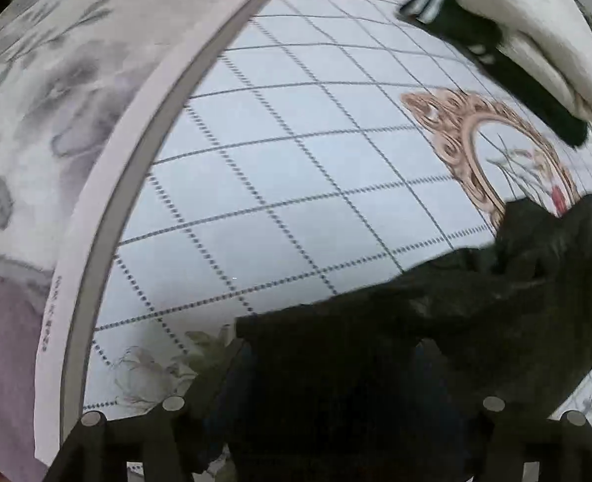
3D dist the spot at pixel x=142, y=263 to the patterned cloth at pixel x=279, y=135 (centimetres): 16.7
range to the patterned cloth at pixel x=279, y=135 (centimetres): 27.7
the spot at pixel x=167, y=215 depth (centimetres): 23.4
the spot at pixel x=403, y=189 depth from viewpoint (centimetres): 28.6
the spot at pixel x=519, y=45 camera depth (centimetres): 28.7
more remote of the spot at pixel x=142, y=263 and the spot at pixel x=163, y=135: spot at pixel x=163, y=135
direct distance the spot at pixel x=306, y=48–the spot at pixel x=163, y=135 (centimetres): 19.5
